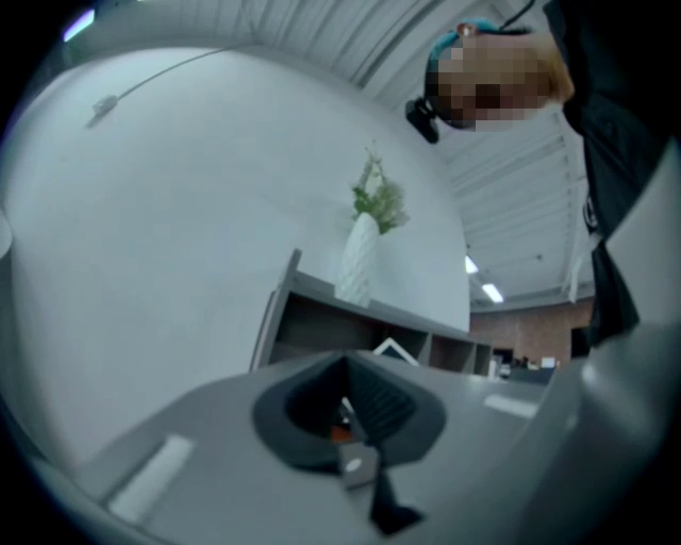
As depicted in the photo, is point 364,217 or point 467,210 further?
point 467,210

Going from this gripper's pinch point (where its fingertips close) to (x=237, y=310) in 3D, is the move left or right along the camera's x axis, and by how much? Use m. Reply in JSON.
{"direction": "left", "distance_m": 0.202}

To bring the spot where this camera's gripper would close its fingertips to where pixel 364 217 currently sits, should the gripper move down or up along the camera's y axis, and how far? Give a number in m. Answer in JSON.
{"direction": "up", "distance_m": 0.167}

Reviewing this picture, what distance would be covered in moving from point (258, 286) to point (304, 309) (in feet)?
0.345

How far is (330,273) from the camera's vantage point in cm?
37.5

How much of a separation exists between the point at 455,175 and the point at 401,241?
156.0 cm

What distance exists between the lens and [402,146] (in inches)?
30.43

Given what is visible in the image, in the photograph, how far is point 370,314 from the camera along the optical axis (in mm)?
242

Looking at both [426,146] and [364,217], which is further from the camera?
[426,146]

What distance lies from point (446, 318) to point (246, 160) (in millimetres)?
881

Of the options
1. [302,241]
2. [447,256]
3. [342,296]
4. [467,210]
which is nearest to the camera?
[342,296]

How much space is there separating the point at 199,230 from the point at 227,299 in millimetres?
152

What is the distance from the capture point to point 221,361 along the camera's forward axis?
0.758 feet

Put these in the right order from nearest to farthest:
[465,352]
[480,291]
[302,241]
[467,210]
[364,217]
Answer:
[364,217]
[302,241]
[465,352]
[467,210]
[480,291]

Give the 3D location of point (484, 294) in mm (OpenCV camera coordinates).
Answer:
(3993, 603, 3583)

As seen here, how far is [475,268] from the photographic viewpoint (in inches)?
79.46

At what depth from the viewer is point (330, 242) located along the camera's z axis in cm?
39.3

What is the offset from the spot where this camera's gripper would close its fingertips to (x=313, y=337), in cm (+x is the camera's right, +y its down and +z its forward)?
(-6.7, 8.5, 21.2)

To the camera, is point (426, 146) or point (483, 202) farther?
point (483, 202)

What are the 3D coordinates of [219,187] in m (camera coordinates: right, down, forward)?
(-0.272, -0.190, 0.283)

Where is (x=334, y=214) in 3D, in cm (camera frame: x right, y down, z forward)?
(-1.9, -15.7, 41.7)

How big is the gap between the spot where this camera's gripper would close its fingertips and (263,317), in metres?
0.239

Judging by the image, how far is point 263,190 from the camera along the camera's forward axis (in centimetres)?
33.3

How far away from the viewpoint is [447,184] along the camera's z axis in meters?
1.021

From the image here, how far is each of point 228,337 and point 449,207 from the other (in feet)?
4.122

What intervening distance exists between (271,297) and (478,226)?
8.756 feet

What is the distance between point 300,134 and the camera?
421mm
